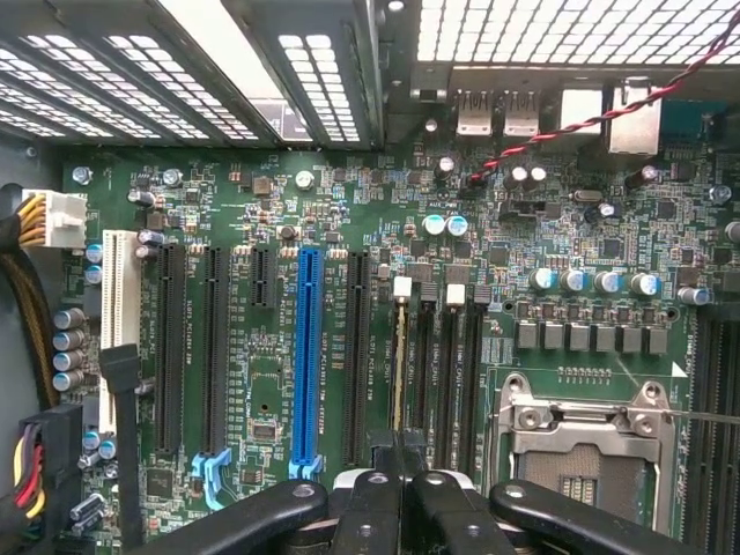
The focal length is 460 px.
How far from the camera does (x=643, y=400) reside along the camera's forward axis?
186 millimetres

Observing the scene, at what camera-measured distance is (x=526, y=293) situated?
190 mm

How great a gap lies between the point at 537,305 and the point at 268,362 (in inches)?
4.60

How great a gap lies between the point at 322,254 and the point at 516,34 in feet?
0.35

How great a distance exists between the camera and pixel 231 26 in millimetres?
97

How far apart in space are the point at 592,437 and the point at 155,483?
0.624ft

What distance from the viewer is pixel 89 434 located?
0.20 metres

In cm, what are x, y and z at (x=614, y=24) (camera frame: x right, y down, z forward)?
(6.9, -7.3, 12.7)

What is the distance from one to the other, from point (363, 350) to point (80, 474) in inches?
5.66

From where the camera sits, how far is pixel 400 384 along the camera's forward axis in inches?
7.31

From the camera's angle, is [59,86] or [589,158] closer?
[59,86]

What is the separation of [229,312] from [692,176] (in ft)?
0.66

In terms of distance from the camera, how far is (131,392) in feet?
0.61

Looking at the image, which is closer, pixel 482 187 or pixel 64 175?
pixel 482 187

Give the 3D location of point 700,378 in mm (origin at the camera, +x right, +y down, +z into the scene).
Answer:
(136, 39, 184)

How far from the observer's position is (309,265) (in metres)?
0.19

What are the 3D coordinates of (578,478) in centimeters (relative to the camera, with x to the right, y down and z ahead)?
(8.7, 8.1, 18.8)

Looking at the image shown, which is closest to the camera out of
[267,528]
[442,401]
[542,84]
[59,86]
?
[267,528]

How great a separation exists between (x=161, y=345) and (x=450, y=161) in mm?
143

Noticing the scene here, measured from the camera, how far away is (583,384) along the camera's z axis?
0.19 metres

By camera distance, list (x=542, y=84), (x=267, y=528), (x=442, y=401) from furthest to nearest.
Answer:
(x=442, y=401) → (x=542, y=84) → (x=267, y=528)

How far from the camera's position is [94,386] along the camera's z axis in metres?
0.20

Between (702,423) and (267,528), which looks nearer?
(267,528)
